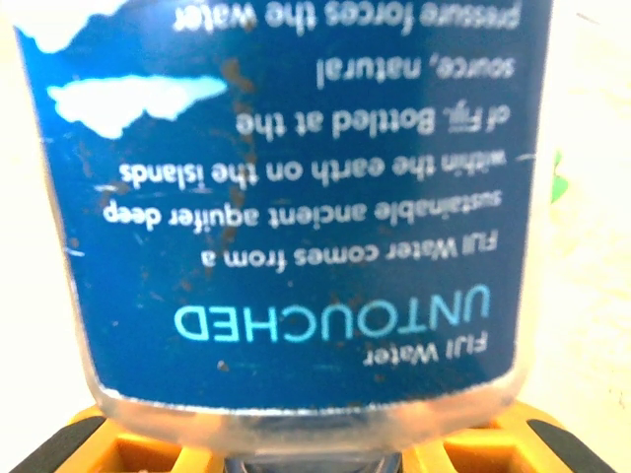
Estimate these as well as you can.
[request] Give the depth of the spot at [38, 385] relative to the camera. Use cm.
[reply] 28.2 centimeters
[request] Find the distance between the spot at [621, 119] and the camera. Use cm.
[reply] 37.5 centimeters
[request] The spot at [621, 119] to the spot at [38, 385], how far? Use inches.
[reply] 21.9 inches
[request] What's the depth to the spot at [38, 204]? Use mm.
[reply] 352 millimeters
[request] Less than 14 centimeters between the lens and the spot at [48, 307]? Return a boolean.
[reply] false
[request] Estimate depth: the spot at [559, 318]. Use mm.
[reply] 292 millimeters
